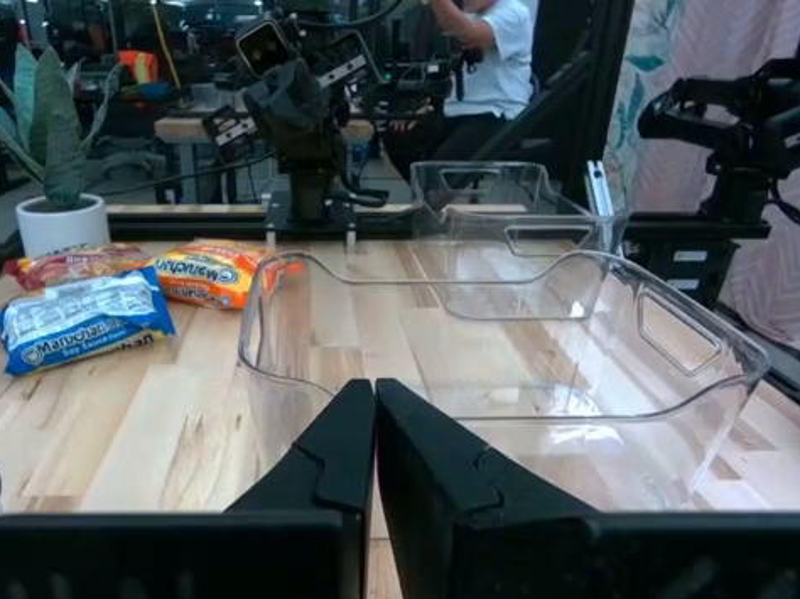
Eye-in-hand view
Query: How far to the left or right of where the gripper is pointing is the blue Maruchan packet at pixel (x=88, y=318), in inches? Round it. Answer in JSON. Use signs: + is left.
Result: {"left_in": 8}
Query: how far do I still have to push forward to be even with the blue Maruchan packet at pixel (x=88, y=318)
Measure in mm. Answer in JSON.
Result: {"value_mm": 342}
